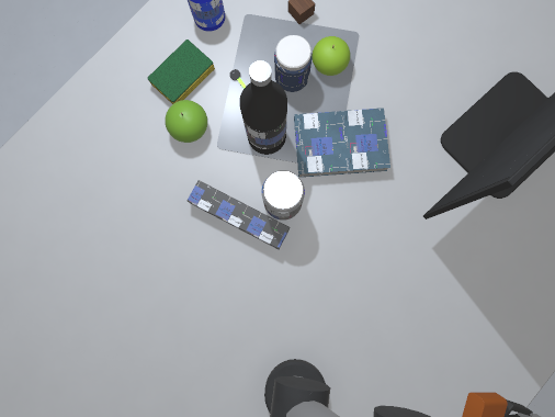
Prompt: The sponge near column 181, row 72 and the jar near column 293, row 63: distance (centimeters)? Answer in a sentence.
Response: The vector from the sponge near column 181, row 72 to the jar near column 293, row 63 has a length of 23.1 cm.

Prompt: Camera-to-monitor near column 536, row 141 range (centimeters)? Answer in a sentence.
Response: Along the camera's viewing axis, the monitor near column 536, row 141 is 58.2 cm out.

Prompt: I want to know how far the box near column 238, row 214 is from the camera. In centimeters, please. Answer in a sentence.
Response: The range from the camera to the box near column 238, row 214 is 87.2 cm.

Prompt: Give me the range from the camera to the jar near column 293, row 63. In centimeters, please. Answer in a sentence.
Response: In camera coordinates, the jar near column 293, row 63 has a depth of 83.2 cm.

